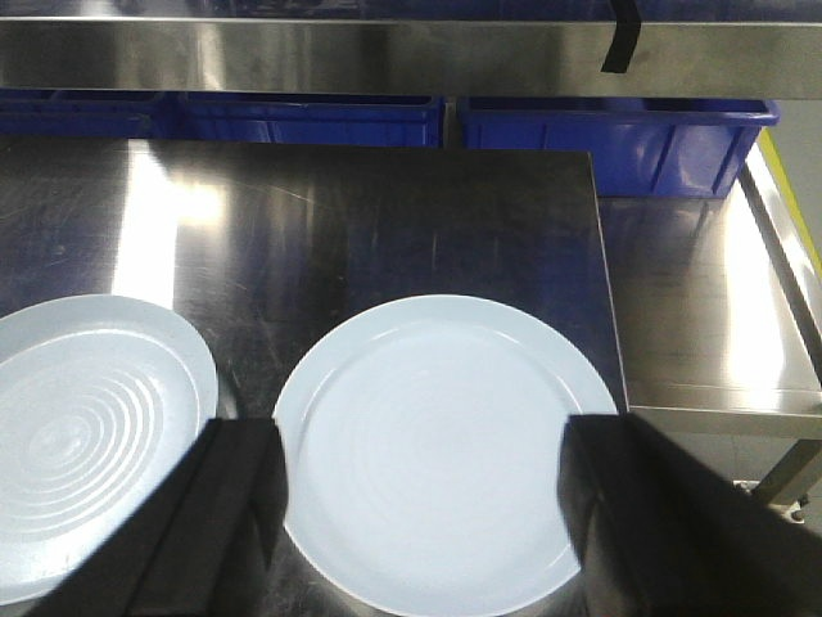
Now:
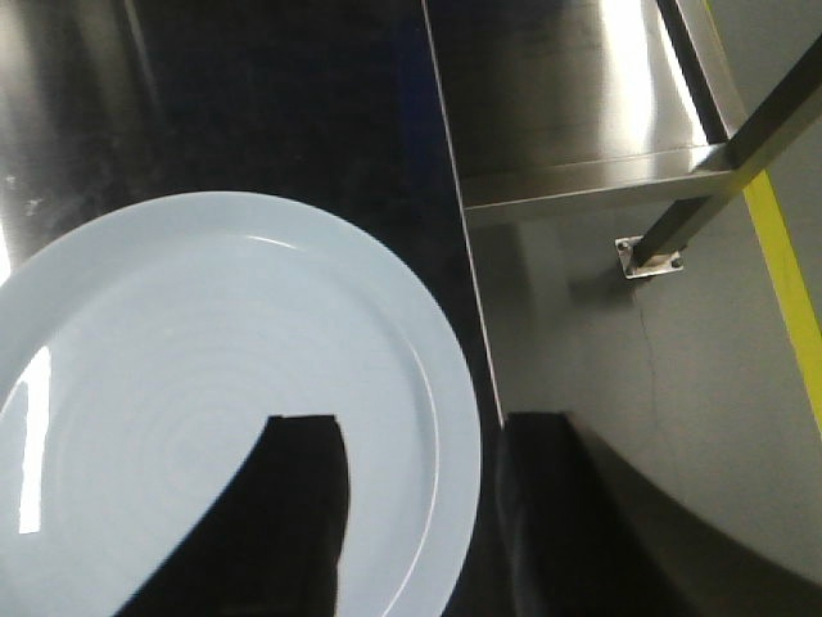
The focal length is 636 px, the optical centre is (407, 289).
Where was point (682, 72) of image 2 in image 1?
[800, 332]
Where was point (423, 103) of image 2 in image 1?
[595, 272]
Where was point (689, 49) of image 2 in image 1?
[805, 313]
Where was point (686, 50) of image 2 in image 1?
[803, 314]
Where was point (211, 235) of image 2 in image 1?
[455, 321]
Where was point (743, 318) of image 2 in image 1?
out of view
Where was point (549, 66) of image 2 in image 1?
[676, 305]
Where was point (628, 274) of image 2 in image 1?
hidden
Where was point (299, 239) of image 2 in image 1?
[510, 331]
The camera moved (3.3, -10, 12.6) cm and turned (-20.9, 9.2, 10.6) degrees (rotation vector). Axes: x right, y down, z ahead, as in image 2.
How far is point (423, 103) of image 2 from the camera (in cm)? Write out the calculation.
In image 1: (595, 272)
Lens distortion: small
Corrected for the turn = (595, 272) rotated by (20.9, -9.2, -10.6) degrees = (470, 4)
Shift in y = 4 - 103 = -99 px
Pixels from centre = 4 - 289 = -285 px
Depth = (focal length * move down - pixels from centre * move ahead) / shift = (636 * (-10) - (-285) * 12.6) / (-99) = (-6360 - (-3591)) / (-99) = -2769 / (-99) = 28.0 cm
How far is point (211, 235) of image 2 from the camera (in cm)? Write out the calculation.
In image 1: (455, 321)
Lens distortion: small
Corrected for the turn = (455, 321) rotated by (20.9, -9.2, -10.6) degrees = (335, 83)
Shift in y = 83 - 235 = -152 px
Pixels from centre = 83 - 289 = -206 px
Depth = (focal length * move down - pixels from centre * move ahead) / shift = (636 * (-10) - (-206) * 12.6) / (-152) = (-6360 - (-2595.6)) / (-152) = -3764.4 / (-152) = 24.8 cm
